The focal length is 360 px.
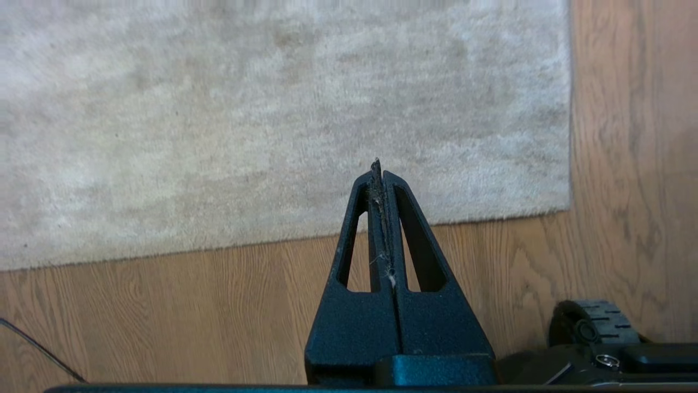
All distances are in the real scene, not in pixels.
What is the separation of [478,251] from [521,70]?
294 millimetres

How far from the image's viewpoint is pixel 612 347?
411 mm

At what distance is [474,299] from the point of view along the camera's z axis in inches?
23.49

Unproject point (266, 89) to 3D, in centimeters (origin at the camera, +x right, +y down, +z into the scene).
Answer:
(-13.6, -17.9, 57.0)

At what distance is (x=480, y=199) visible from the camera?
0.563 meters

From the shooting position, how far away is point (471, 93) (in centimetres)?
55.5

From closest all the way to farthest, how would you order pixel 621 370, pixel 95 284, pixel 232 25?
pixel 621 370
pixel 232 25
pixel 95 284

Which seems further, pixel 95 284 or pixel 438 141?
pixel 95 284

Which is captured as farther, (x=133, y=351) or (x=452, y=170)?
(x=133, y=351)

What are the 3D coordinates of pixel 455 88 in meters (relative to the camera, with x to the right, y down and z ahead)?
(0.165, -0.176, 0.556)

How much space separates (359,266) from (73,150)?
0.521 meters

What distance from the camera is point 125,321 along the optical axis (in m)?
0.632

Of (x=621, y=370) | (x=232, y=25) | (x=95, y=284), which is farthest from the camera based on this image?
(x=95, y=284)

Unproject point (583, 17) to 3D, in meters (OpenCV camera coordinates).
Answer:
(0.359, -0.283, 0.542)

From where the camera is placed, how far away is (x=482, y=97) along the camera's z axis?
0.555 metres

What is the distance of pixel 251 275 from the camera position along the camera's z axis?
609 millimetres

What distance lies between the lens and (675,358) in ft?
1.233

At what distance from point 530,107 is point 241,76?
1.510ft

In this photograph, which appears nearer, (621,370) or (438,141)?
(621,370)

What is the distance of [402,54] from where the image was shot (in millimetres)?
554

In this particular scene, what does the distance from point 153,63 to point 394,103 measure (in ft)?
1.311

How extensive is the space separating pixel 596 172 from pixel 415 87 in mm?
322

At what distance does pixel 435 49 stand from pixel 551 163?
255 millimetres
